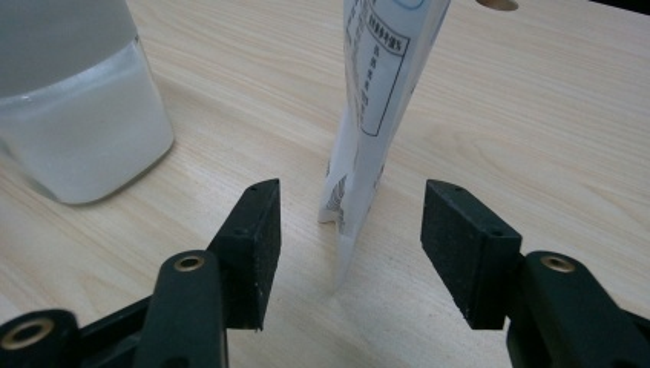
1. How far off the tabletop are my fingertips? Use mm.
~56 mm.
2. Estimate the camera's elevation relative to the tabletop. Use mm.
~146 mm.
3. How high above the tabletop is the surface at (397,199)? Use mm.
~0 mm.
